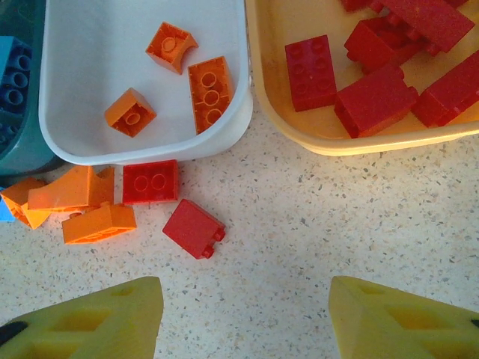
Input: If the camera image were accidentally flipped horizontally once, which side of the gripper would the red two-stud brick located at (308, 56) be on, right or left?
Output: left
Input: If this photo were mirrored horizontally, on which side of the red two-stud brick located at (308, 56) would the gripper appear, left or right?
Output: right
